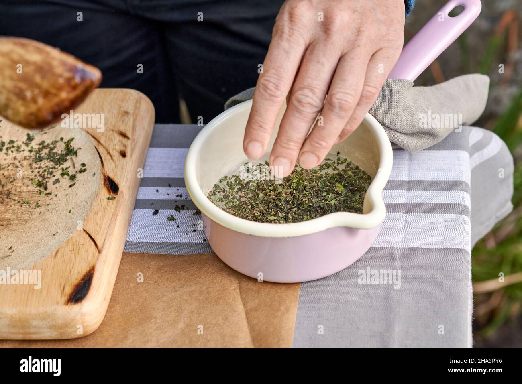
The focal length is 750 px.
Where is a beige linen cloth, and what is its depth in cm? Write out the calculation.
Position in the image: (421, 109)
Edge pixels: (225, 107), (484, 107)
Span in the image = 484 - 225 = 259 px
Actual span: about 19.0 cm
Depth = focal length * actual span / span in the image = 750 * 19.0 / 259 = 55.0 cm
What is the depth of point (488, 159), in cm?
59.2
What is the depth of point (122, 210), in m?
0.52
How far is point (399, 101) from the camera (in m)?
0.53
